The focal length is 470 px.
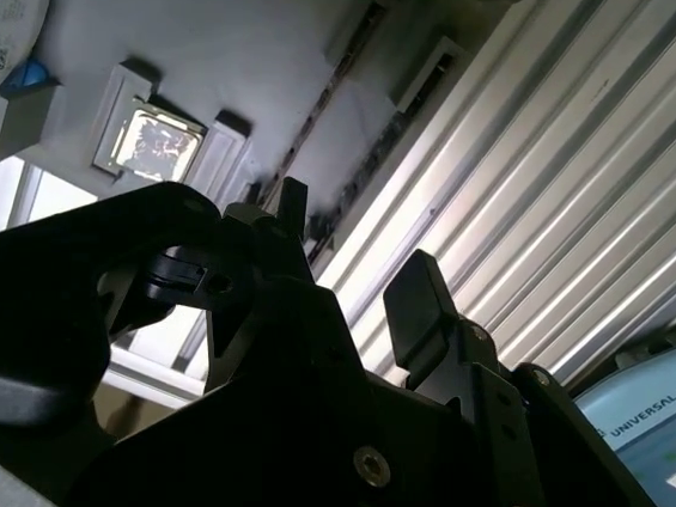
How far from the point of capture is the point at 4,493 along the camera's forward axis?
0.185ft

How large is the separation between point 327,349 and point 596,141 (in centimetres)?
22.3

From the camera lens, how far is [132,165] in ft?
0.749

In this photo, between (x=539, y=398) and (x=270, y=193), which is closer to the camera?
(x=539, y=398)

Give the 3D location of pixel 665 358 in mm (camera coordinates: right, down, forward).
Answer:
(197, 63, 281)

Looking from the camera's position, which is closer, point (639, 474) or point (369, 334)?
point (369, 334)

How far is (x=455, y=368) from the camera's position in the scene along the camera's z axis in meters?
0.104

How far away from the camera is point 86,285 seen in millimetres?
75

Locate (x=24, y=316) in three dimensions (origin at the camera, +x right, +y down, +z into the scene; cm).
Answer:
(-4.4, 0.9, 6.5)

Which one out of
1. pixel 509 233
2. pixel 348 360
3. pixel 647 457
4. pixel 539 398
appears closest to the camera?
pixel 348 360

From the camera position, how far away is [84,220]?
8.6 cm

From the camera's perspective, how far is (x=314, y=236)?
0.247m

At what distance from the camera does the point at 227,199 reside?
24.6 centimetres

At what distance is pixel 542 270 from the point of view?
0.282 meters

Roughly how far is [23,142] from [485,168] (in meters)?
0.226

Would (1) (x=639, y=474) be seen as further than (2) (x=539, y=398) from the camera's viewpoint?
Yes

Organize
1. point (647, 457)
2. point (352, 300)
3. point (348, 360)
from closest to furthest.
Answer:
point (348, 360), point (352, 300), point (647, 457)

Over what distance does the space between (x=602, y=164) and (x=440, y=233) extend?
9.2 centimetres

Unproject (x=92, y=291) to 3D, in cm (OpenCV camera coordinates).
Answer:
(-3.9, 0.6, 7.5)

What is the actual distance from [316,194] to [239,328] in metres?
0.154

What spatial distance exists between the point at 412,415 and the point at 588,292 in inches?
9.80

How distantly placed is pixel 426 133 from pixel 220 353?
6.91 inches

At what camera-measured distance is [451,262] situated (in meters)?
0.278
